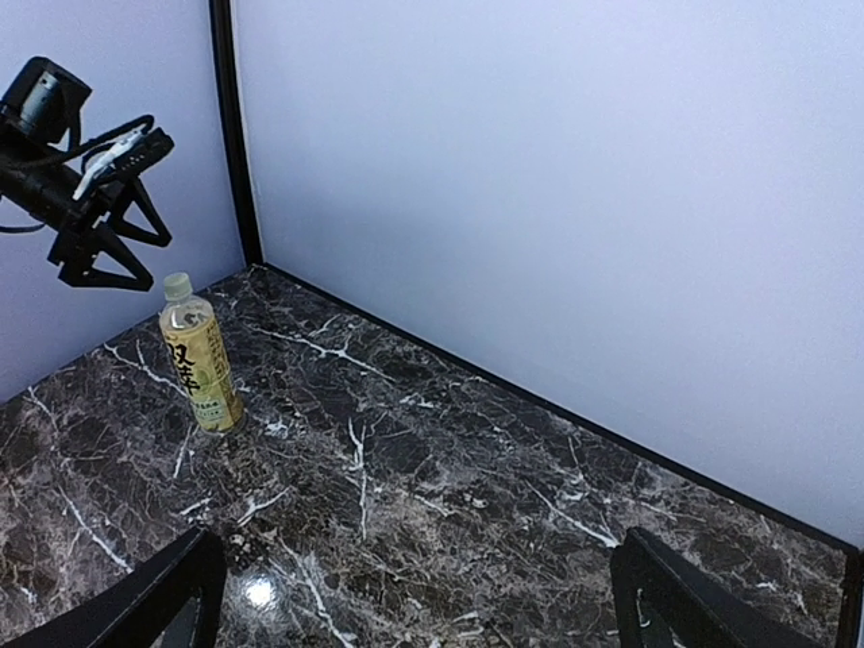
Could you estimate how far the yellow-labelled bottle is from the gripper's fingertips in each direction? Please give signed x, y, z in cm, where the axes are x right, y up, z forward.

(-24.1, 5.7, 34.5)

